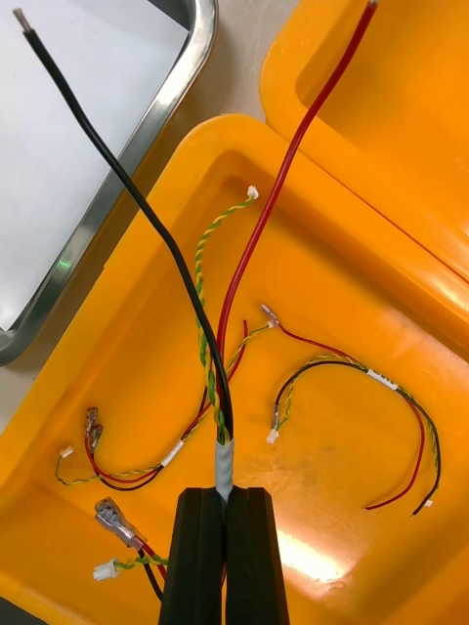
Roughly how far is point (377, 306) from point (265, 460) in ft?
0.442

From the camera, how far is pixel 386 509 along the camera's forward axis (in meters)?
0.286

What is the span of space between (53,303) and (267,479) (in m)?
0.192

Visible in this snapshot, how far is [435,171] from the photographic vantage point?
227mm

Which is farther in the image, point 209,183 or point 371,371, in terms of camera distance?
point 371,371

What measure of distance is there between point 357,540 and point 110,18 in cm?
38.6

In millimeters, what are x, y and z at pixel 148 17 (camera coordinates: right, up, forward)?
(-43, 161, 208)

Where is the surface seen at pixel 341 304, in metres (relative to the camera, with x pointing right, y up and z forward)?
(0.074, 0.005, 0.247)

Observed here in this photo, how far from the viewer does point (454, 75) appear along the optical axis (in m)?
0.214

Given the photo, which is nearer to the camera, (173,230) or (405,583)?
(173,230)

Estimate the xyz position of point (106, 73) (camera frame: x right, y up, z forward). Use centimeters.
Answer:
(-6.8, 13.6, 21.8)

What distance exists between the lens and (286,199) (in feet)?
0.632

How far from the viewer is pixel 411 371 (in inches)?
10.13

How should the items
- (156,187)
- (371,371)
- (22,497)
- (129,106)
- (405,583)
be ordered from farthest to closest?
(405,583)
(22,497)
(371,371)
(129,106)
(156,187)

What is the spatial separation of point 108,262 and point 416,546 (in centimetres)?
30.9

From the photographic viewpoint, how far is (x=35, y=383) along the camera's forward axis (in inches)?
7.87

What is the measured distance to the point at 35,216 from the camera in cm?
24.0

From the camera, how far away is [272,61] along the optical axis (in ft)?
0.519

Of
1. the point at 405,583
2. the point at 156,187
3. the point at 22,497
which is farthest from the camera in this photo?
the point at 405,583

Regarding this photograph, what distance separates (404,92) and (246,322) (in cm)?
16.3

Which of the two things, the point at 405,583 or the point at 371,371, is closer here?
the point at 371,371

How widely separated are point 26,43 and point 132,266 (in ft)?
0.500

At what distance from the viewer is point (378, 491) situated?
282 mm
